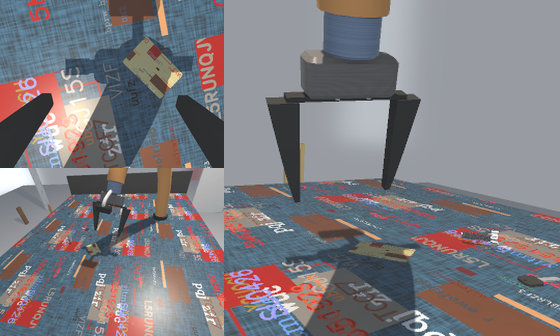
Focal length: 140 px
Operator: Could you estimate how far the card at (152, 67) is from the camera? Answer in a sentence.
Robot: The camera is separated from the card at (152, 67) by 8.4 inches.
Operator: How far does the camera sit from the surface at (109, 0)? Answer in a sentence.
Robot: From the lens, the surface at (109, 0) is about 7.8 inches away.
Operator: the depth at the surface at (95, 126)? Answer in a sentence.
Robot: Seen from the camera, the surface at (95, 126) lies at a depth of 8.5 inches.
